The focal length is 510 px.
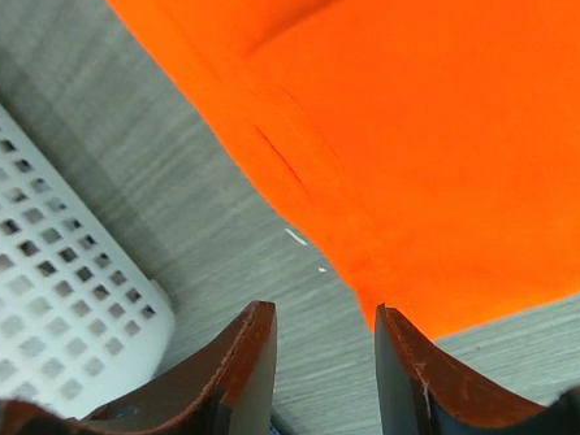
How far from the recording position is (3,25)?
0.23m

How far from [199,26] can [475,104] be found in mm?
98

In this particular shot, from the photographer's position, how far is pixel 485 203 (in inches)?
6.39

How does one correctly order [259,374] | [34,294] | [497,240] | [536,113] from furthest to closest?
[34,294], [497,240], [536,113], [259,374]

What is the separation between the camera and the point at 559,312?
17.4cm

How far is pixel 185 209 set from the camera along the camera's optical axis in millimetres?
235

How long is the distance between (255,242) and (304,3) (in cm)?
10.1

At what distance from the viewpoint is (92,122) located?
9.28 inches

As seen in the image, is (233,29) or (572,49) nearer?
(572,49)

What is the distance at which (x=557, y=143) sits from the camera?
0.472 ft

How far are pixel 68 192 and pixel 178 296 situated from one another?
7.2 centimetres

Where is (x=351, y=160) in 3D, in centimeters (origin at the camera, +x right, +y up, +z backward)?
(2.1, 2.0, -17.7)

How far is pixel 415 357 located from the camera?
95mm

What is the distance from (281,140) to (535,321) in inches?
4.50

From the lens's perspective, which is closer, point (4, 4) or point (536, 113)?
point (536, 113)

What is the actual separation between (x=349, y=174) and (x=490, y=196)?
0.159 ft

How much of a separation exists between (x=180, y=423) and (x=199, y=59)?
153 mm

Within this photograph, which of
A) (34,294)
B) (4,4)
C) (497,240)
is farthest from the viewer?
(4,4)

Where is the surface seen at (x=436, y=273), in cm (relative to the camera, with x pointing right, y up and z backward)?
(5.3, -2.0, -17.9)

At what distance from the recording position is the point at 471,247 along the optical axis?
0.17 m

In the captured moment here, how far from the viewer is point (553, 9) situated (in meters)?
0.13

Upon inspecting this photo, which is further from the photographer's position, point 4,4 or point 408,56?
point 4,4

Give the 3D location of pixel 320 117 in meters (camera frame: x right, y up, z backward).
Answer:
(0.010, 0.033, -0.173)
